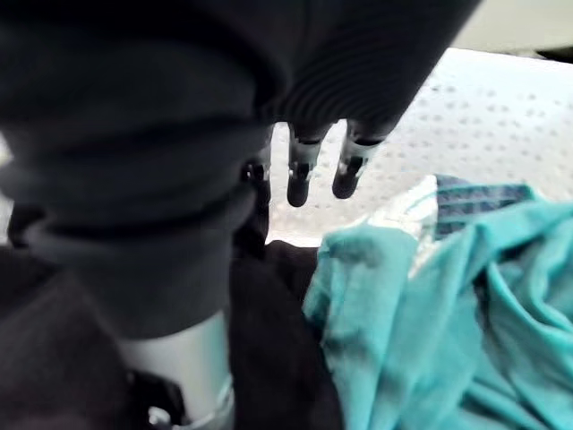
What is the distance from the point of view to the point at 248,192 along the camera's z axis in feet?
0.205

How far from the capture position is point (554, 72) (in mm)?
143

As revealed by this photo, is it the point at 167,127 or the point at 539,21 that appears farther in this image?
the point at 539,21

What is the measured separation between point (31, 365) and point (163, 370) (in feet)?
0.197

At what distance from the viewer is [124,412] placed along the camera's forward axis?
0.072m

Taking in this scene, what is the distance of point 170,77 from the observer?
3.8 cm

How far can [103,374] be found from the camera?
8.0 cm

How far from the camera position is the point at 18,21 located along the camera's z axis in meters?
0.032

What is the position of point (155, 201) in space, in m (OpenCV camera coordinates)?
(-0.022, -0.004, 0.047)

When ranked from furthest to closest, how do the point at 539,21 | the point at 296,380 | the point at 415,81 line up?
the point at 539,21, the point at 296,380, the point at 415,81

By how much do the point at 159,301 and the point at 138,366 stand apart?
0.019 metres

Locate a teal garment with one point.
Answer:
[430,313]

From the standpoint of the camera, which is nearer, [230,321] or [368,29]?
[368,29]

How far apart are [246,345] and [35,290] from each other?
88mm

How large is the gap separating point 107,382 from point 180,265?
2.16 inches

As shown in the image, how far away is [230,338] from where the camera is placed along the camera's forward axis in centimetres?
9.7

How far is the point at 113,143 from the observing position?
0.132 ft

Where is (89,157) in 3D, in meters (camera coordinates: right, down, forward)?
(-0.028, -0.010, 0.040)
